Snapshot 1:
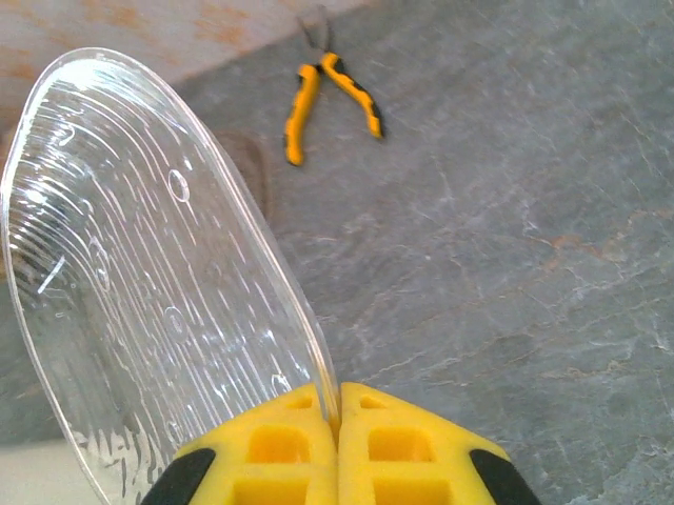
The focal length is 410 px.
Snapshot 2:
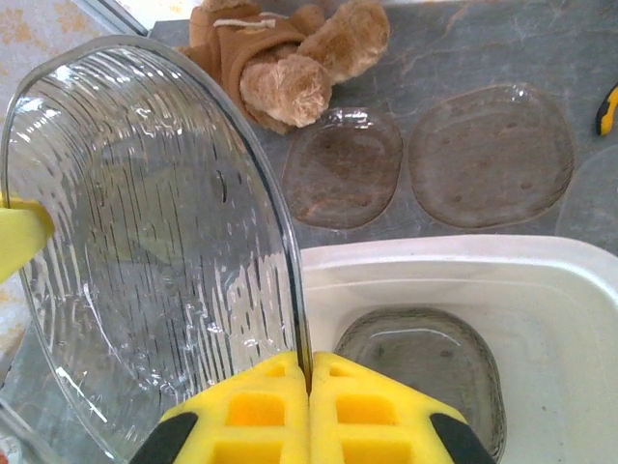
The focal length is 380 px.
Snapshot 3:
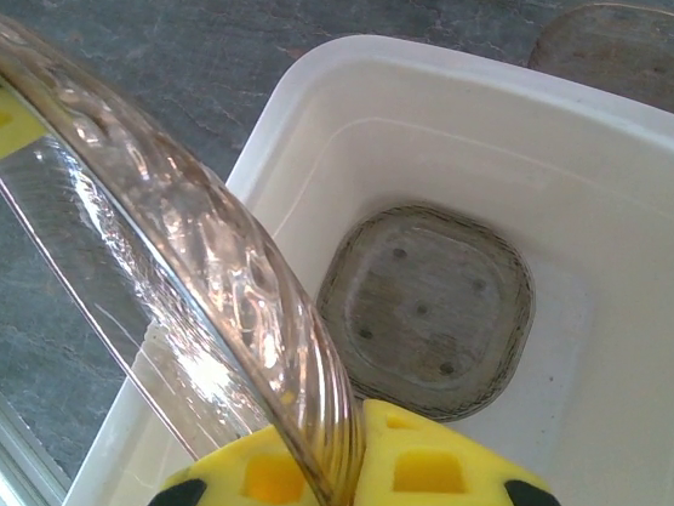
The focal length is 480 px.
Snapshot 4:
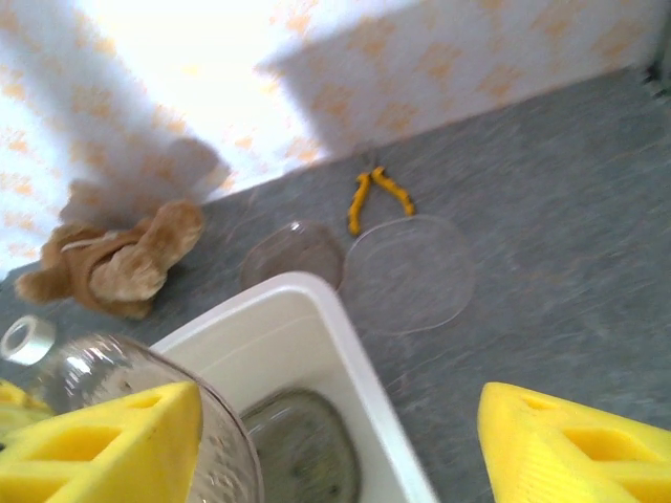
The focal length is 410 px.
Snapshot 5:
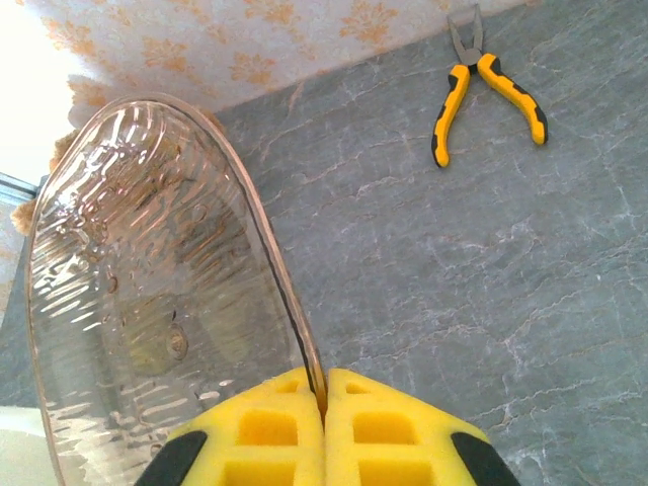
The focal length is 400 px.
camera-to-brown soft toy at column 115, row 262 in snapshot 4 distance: 48.5cm
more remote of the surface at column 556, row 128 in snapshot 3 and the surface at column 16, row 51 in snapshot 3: the surface at column 556, row 128 in snapshot 3
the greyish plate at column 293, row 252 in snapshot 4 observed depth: 56.4cm
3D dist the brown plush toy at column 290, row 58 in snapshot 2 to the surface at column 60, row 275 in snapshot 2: 27.2cm
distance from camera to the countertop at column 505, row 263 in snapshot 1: 28.3cm
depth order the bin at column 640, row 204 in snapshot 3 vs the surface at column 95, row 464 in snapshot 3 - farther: the bin at column 640, row 204 in snapshot 3
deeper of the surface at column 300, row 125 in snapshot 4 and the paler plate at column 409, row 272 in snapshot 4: the surface at column 300, row 125 in snapshot 4
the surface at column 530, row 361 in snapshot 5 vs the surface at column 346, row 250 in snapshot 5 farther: the surface at column 346, row 250 in snapshot 5
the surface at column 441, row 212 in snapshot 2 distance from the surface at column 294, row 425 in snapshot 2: 34.9cm
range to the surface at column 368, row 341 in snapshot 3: 35.2cm
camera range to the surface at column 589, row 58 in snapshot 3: 38.2cm
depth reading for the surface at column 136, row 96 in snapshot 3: 45.4cm
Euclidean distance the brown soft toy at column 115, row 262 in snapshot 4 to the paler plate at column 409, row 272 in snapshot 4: 34.9cm
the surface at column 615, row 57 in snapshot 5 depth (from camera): 30.2cm
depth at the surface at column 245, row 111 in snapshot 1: 40.7cm
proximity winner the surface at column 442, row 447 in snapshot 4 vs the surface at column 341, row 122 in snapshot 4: the surface at column 442, row 447 in snapshot 4
